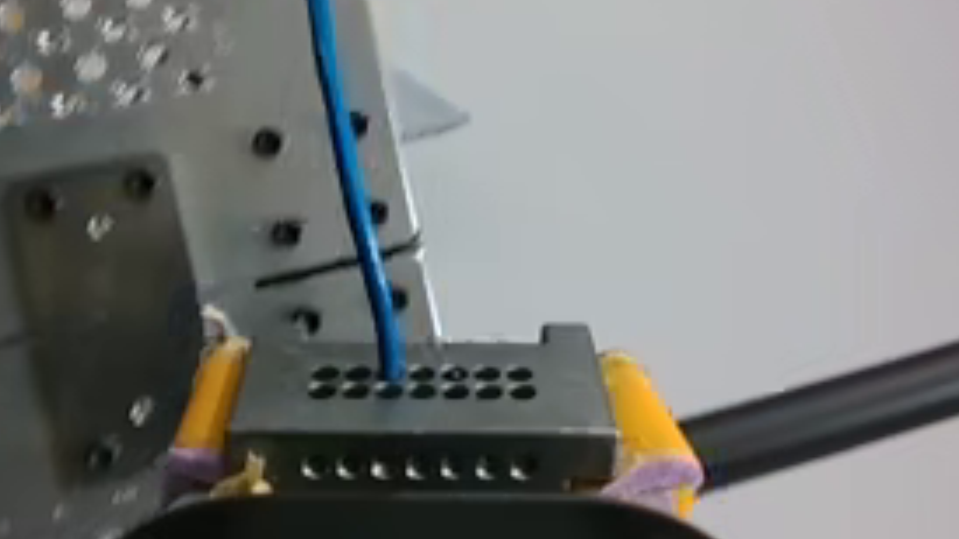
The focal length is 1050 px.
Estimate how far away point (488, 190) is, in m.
0.382
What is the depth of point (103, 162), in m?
0.340
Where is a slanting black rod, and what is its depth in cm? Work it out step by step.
Pixel: (890, 390)
Opposite edges: (914, 355), (933, 423)
Span in the image = sqrt((933 - 914)^2 + (423 - 355)^2) = 71 px
True span ≈ 2.7 cm
Distance from the camera = focal length * true span / span in the image = 1050 * 2.7 / 71 = 39.9 cm
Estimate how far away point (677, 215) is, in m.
0.397
